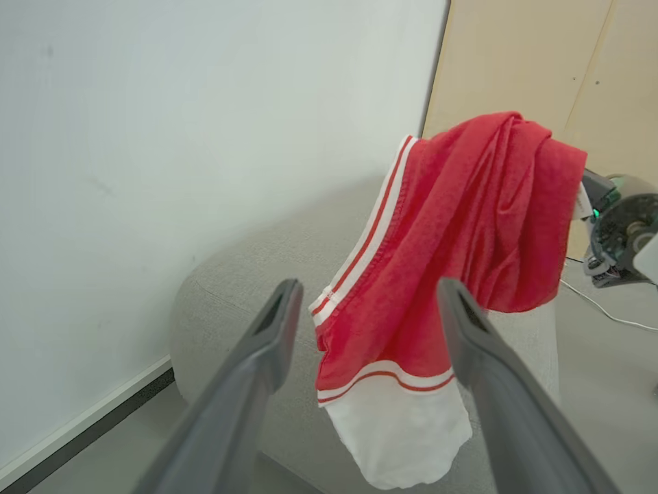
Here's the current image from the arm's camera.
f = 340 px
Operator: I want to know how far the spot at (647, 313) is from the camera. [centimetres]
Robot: 110.3 centimeters
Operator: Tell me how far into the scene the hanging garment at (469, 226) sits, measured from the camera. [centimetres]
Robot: 21.6 centimeters
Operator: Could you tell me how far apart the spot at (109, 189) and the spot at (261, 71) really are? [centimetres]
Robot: 36.6 centimeters
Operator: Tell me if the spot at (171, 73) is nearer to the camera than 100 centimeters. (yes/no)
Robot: yes
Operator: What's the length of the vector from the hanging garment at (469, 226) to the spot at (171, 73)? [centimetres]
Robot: 52.6 centimeters
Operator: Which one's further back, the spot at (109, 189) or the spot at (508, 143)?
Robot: the spot at (109, 189)
